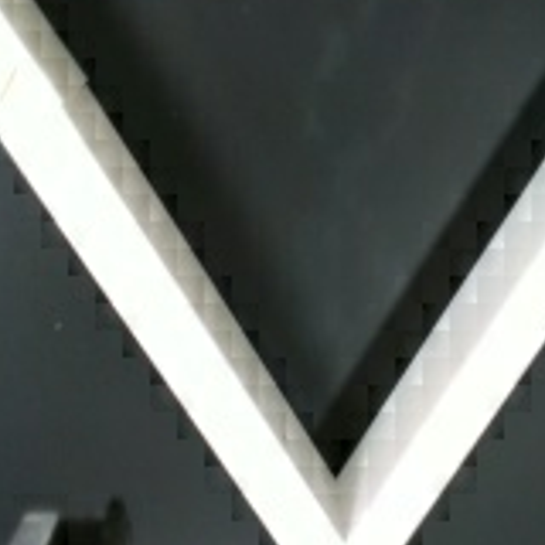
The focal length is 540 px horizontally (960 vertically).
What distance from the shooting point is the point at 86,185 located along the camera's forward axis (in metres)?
0.200

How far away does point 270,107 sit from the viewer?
0.227 m

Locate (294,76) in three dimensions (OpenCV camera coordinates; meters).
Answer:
(0.009, -0.046, 0.225)

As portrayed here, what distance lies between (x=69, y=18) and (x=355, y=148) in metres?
0.118

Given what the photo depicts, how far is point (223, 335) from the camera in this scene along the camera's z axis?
0.225 m

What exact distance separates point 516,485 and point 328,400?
102 millimetres

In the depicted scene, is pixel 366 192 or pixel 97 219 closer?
pixel 97 219

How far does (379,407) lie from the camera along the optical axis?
25.4 cm

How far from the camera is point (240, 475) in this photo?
225 millimetres

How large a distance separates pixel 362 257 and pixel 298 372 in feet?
0.141

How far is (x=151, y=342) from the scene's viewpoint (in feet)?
0.696

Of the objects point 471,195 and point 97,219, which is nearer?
point 97,219

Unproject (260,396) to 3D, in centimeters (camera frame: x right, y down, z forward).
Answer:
(-0.5, 3.0, 22.8)

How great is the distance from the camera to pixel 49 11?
217 mm

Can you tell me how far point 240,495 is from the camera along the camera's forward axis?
0.261 meters

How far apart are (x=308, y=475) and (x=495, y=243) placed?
0.336 ft

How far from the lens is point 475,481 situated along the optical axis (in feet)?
0.870

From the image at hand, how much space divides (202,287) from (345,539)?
0.087m

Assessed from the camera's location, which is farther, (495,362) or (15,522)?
(15,522)

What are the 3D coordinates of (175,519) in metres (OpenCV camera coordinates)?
(-0.046, 0.066, 0.261)

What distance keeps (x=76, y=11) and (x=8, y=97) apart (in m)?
0.036
